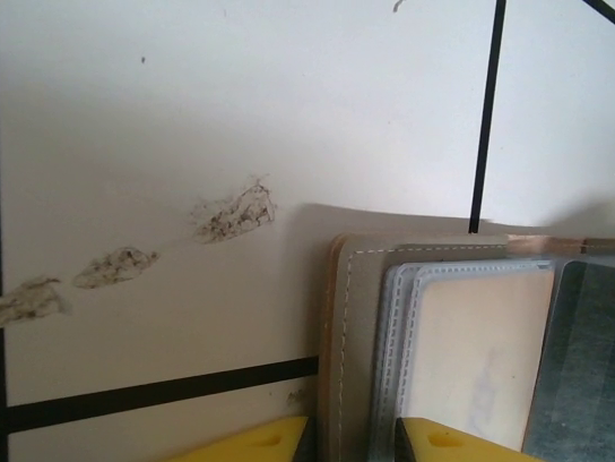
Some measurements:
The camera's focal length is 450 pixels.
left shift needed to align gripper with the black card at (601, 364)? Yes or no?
no
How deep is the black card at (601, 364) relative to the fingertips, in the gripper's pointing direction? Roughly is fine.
0.04 meters along the approach axis.
